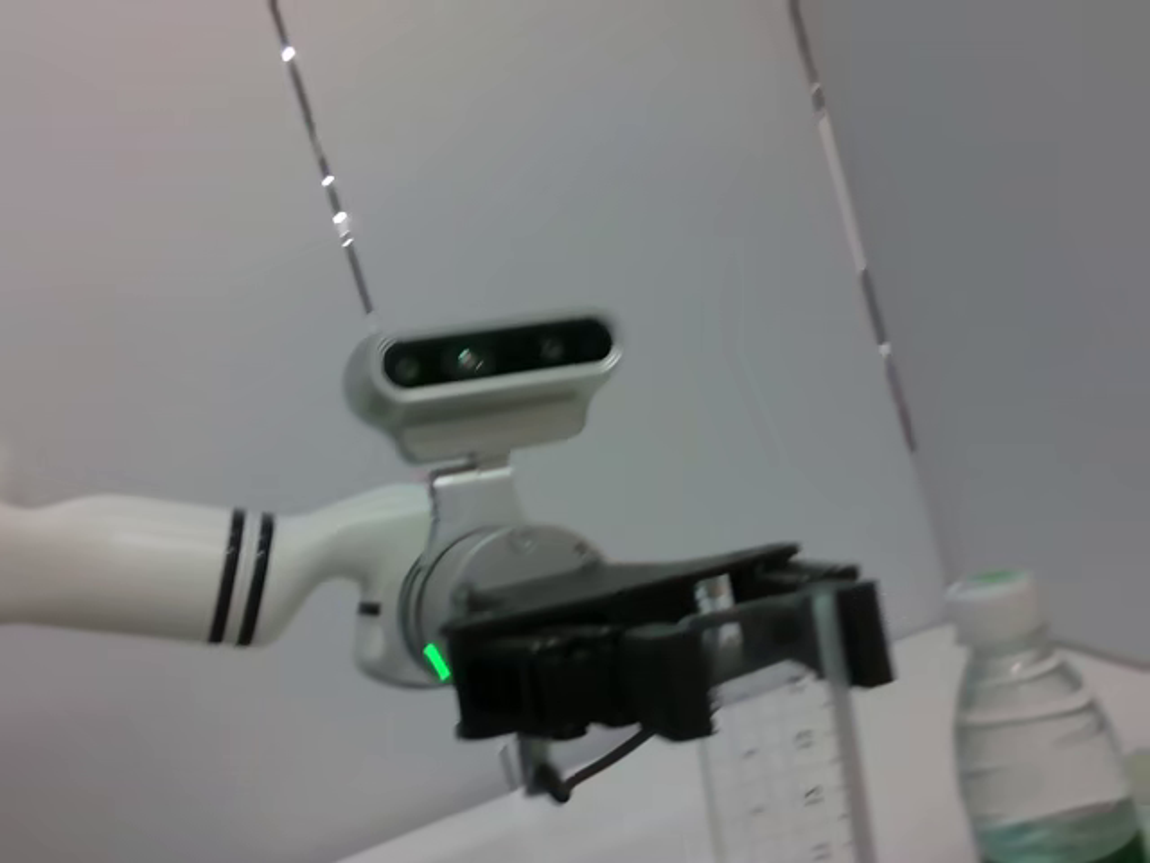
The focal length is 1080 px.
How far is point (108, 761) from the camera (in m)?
0.80
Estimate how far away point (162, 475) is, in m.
0.81
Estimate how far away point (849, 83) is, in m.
0.86
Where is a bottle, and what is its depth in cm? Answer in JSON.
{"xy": [1025, 721], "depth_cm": 39.8}
